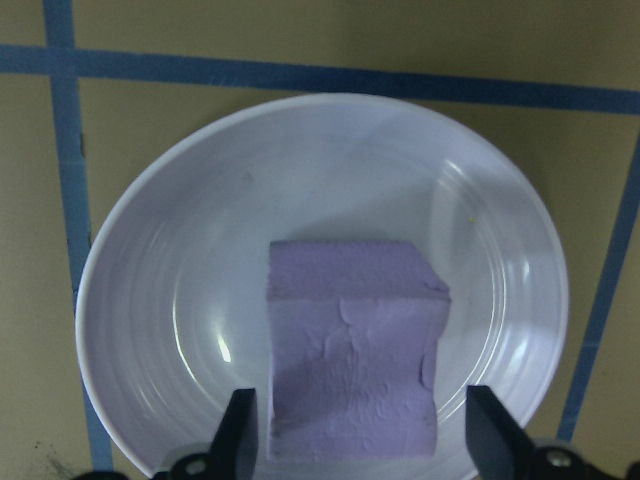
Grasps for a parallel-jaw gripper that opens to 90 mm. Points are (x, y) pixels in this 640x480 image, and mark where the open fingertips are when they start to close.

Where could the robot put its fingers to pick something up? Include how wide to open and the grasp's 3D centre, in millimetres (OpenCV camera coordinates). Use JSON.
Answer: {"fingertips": [[230, 343], [451, 340]], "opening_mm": 86, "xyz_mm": [7, 40, 178]}

